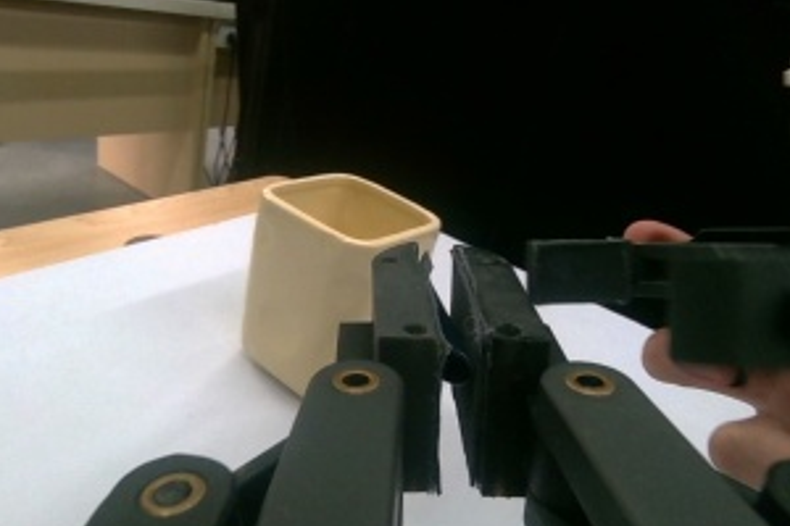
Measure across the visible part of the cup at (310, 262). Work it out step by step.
Physical size ~ 12.4 cm
Edge pixels: (243, 337), (379, 187)
Size in pixels = sqrt((379 - 243)**2 + (337 - 187)**2) = 202 px
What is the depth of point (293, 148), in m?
1.475
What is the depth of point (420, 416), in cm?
8.5
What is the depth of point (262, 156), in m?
1.547
